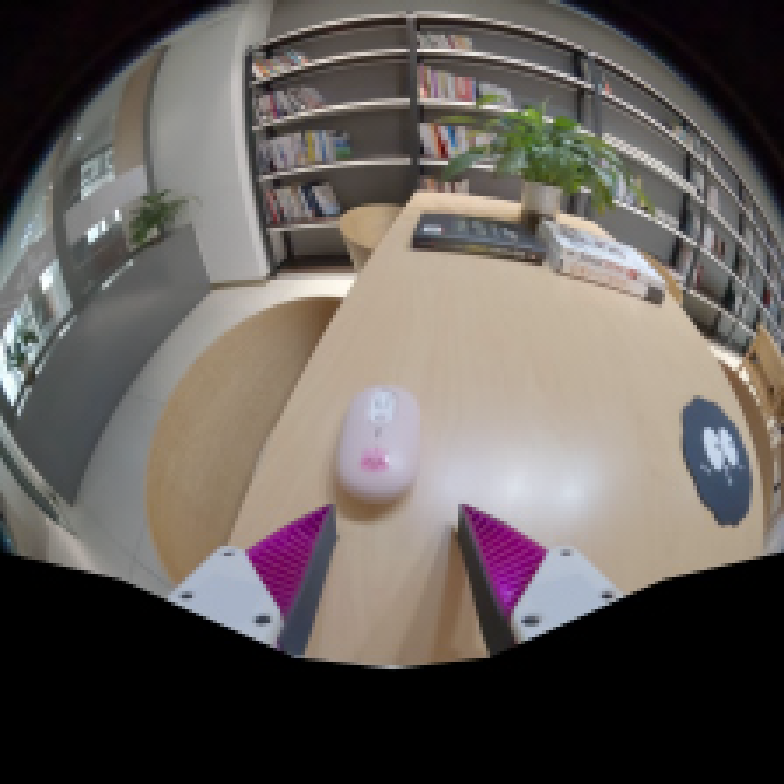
lens-to-mouse distance:
209 millimeters
object width the mouse:
54 millimeters
